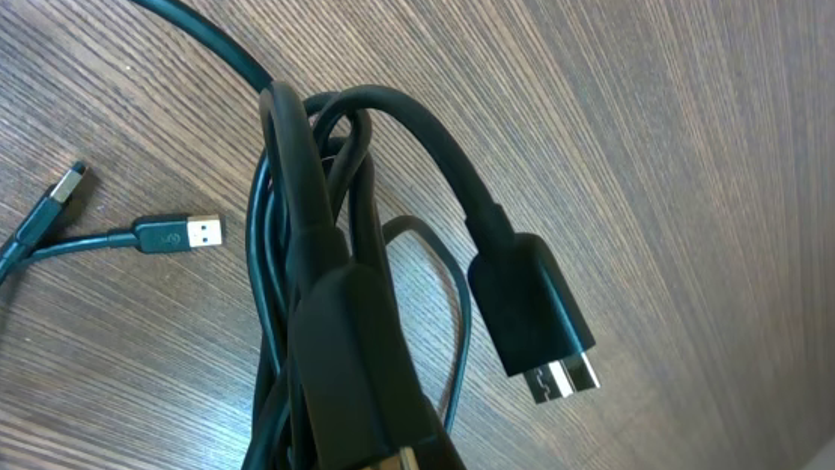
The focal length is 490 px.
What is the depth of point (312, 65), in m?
0.19
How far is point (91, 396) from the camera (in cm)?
21.1
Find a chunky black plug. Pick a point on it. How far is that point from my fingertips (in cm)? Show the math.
Where the fingertips would meet: pixel (390, 419), depth ≈ 9.5 cm
Chunky black plug: pixel (539, 330), depth ≈ 8.3 cm
Forward = object depth − fingertip depth = 8.3 − 9.5 = -1.2 cm
Right of the fingertips ≈ 2.5 cm
Down from the fingertips ≈ -1.9 cm
Total distance = √(forward² + right² + down²) = √((-1.2)² + 2.5² + (-1.9)²) = 3.4 cm
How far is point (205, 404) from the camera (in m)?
0.24
